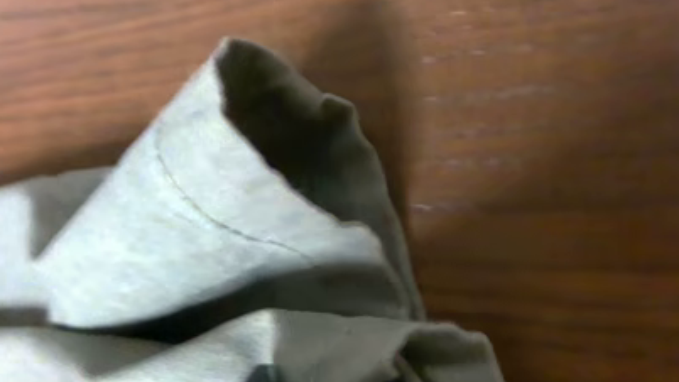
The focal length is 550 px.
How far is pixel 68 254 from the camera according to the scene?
12.2cm

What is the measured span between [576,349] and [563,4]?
6.9 cm

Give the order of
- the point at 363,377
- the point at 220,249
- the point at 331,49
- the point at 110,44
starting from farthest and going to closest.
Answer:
the point at 110,44
the point at 331,49
the point at 220,249
the point at 363,377

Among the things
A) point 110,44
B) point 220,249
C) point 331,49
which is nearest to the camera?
point 220,249

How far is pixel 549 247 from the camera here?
0.358ft

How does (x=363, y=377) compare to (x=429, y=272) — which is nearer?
(x=363, y=377)

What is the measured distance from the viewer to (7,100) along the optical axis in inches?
7.64

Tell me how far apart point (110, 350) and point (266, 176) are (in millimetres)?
68

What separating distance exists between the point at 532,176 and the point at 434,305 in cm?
3.4

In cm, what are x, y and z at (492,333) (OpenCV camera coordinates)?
(3.1, 2.9, 11.2)

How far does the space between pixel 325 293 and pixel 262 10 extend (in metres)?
0.08

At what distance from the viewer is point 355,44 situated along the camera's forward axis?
5.26 inches

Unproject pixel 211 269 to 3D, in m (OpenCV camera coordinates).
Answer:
(-0.025, 0.016, 0.108)

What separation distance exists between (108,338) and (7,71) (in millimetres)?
121

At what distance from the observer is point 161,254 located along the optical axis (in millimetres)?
109

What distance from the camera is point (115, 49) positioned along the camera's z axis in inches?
6.73

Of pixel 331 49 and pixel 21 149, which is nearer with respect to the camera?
pixel 331 49

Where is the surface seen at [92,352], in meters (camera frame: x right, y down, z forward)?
(-0.060, 0.039, 0.129)

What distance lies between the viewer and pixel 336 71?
13.5 centimetres

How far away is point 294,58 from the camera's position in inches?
5.55

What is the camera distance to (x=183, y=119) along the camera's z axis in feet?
0.31
